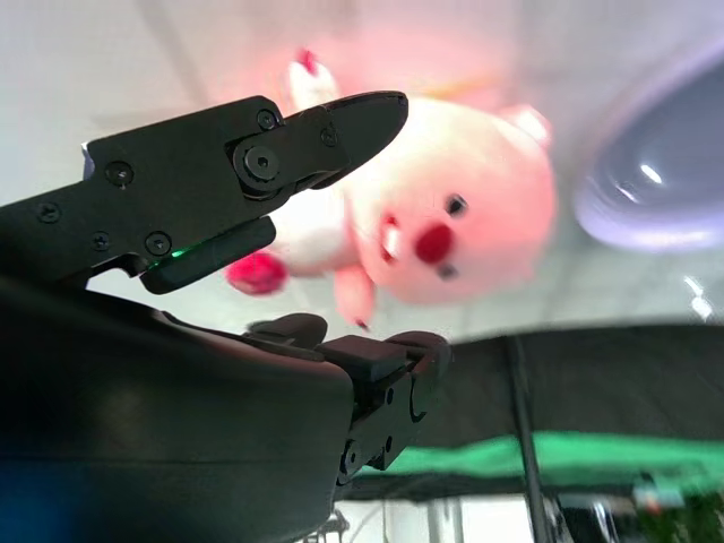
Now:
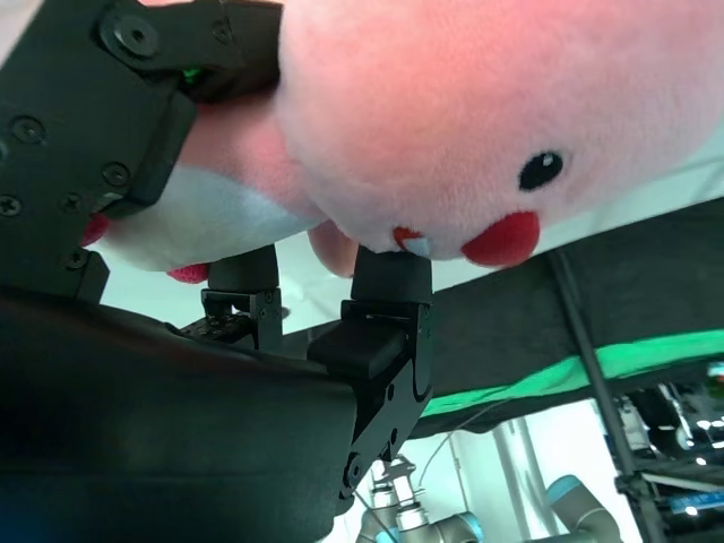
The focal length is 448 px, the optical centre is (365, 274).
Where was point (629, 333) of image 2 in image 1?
[563, 426]
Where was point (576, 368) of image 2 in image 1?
[514, 448]
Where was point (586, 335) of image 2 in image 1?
[527, 418]
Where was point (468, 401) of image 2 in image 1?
[416, 460]
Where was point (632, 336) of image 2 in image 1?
[565, 429]
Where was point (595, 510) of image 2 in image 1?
out of view
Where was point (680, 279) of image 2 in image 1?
[611, 390]
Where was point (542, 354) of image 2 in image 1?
[488, 429]
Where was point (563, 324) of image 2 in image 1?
[510, 406]
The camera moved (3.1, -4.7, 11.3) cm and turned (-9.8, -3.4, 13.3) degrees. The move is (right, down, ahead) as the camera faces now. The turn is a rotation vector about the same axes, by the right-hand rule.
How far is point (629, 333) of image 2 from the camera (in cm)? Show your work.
Same point in image 1: (563, 426)
Lens distortion: small
Corrected for the turn = (563, 426) rotated by (9.8, 3.4, -13.3) degrees = (609, 297)
Shift in y = 297 - 333 = -36 px
Pixels from centre = 297 - 274 = 23 px
Depth = (focal length · move down - pixels from centre · move ahead) / shift = (448 · (-4.7) - 23 · 11.3) / (-36) = (-2105.6 - 259.9) / (-36) = -2365.5 / (-36) = 65.7 cm
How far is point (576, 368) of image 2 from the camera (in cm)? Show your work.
Same point in image 1: (514, 448)
Lens distortion: small
Corrected for the turn = (514, 448) rotated by (9.8, 3.4, -13.3) degrees = (564, 328)
Shift in y = 328 - 368 = -40 px
Pixels from centre = 328 - 274 = 54 px
Depth = (focal length · move down - pixels from centre · move ahead) / shift = (448 · (-4.7) - 54 · 11.3) / (-40) = (-2105.6 - 610.2) / (-40) = -2715.8 / (-40) = 67.9 cm
